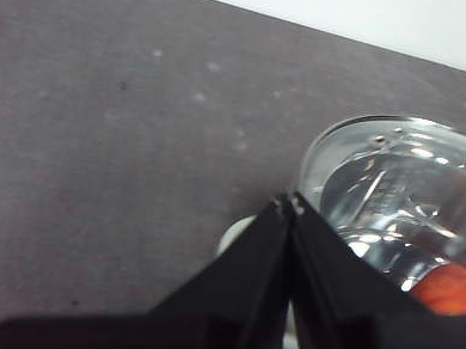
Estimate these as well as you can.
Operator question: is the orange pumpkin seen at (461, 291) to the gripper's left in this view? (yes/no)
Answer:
no
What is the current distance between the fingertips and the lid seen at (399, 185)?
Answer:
Looks like 0.246 m.
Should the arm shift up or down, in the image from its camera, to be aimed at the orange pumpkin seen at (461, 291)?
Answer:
Should be down.
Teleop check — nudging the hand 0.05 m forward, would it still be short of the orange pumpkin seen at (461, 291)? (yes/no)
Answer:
yes
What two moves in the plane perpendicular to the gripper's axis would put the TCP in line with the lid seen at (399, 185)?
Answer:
It's 0.075 m right and 0.110 m down in the gripper's frame.
